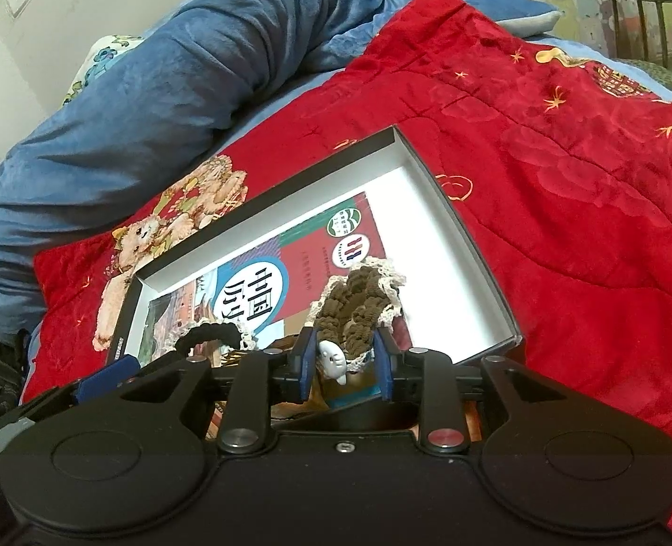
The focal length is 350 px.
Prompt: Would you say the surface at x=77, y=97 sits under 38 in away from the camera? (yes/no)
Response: yes

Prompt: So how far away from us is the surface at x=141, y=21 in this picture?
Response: 83.7 cm

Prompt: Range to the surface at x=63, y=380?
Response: 35.9 cm

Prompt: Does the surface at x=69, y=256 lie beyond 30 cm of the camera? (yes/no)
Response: yes

